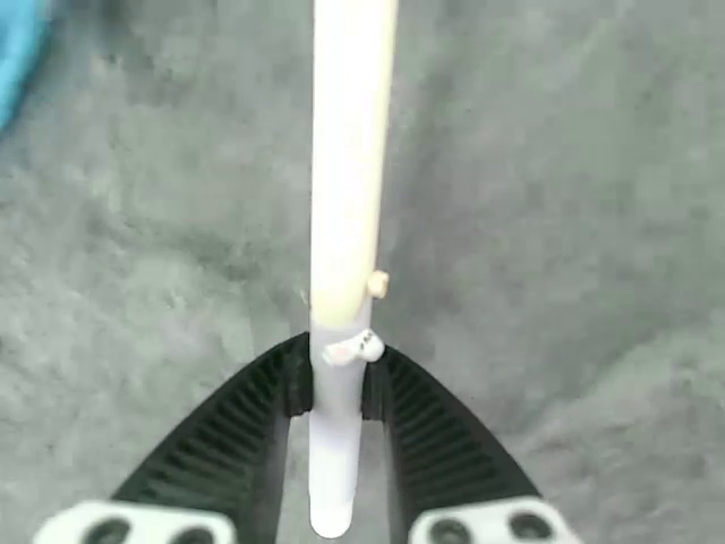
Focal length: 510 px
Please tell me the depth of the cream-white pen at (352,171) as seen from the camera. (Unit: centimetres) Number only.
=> 9.4
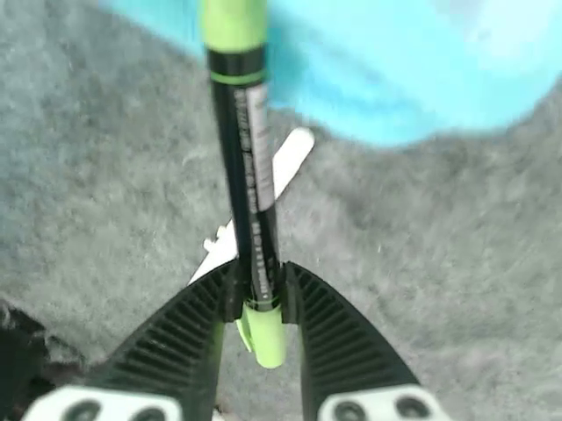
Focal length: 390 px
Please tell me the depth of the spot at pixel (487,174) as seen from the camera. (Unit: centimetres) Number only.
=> 17.8
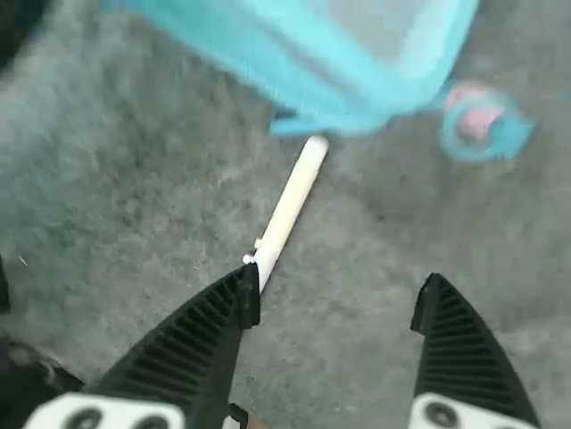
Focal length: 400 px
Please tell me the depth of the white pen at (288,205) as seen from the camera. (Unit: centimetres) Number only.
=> 21.5
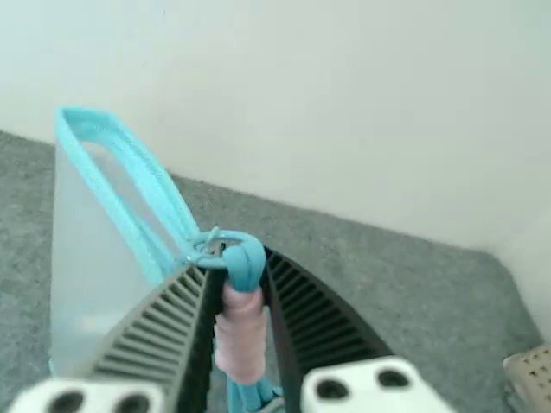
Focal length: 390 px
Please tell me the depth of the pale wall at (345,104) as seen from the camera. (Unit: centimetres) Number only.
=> 41.0
